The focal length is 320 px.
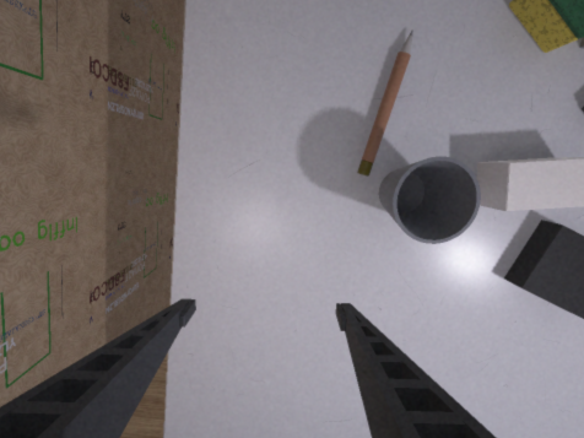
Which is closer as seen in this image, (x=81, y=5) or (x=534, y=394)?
(x=81, y=5)

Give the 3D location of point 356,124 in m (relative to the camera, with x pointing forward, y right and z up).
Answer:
(0.305, 0.062, 0.091)

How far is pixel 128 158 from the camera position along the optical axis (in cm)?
45.9

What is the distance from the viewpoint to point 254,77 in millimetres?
296

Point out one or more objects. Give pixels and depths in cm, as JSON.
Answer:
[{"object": "box", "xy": [562, 269], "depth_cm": 30.5}, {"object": "marker", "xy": [385, 107], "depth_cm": 29.1}, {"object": "cup", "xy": [432, 199], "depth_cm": 29.9}, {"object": "block", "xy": [537, 183], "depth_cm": 27.0}]

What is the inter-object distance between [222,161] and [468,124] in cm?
24.0

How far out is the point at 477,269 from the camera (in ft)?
1.089

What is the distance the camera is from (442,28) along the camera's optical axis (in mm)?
291

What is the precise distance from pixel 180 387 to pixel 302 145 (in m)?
0.296

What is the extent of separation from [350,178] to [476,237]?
0.478 feet

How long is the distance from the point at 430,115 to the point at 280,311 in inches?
9.72

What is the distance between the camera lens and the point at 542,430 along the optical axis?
0.368m

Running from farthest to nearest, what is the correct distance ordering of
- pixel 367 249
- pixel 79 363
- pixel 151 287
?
pixel 151 287 > pixel 367 249 > pixel 79 363

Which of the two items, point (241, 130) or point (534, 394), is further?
point (534, 394)

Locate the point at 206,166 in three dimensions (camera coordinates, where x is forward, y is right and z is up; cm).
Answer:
(31.0, -8.3, 5.2)

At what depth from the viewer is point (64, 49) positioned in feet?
1.025

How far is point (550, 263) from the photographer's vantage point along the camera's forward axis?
304mm

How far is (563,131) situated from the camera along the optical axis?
30.8 cm
